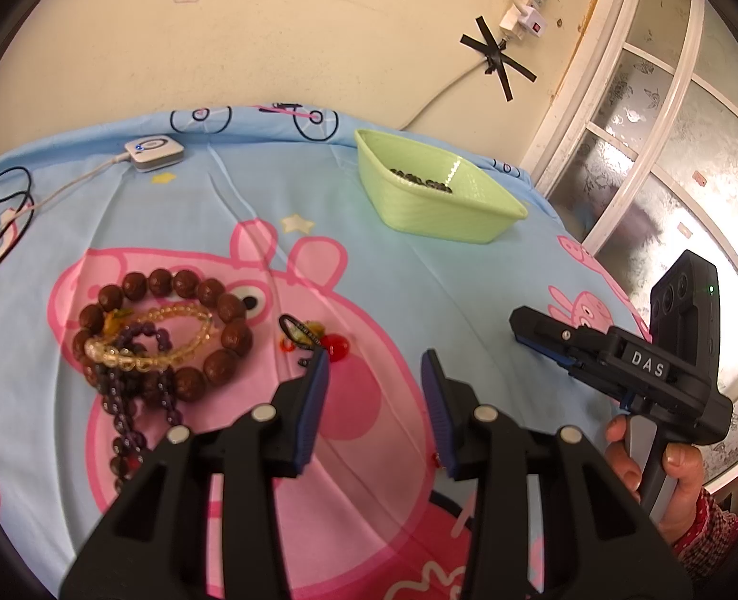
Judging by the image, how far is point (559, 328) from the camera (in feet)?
0.486

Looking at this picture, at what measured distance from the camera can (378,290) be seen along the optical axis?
0.661 feet

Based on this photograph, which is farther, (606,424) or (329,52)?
(329,52)

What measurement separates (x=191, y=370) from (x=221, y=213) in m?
0.145

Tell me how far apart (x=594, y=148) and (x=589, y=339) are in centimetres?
68.1

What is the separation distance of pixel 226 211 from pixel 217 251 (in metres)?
0.051

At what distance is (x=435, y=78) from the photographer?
38.3cm

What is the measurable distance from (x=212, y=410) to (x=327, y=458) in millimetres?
56

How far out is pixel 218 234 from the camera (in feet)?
0.624

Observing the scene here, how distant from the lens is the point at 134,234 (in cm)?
16.3

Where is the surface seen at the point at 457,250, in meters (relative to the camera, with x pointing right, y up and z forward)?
(0.086, 0.048, 0.275)

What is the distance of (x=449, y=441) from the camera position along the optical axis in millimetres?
73

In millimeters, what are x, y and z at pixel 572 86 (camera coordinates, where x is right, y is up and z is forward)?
(486, 507, 432)

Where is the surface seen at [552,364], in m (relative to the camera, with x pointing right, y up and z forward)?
(0.151, -0.054, 0.205)

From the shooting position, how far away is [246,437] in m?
0.067

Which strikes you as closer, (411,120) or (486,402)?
(486,402)

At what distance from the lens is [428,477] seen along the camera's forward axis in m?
0.122

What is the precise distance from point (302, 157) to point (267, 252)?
0.189 meters

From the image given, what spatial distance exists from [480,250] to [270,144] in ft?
0.942

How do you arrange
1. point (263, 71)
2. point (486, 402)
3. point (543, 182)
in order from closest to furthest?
point (486, 402), point (263, 71), point (543, 182)

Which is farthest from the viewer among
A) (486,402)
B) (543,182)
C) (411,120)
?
(543,182)

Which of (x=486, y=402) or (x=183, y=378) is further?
(x=486, y=402)

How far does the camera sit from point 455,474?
66 mm
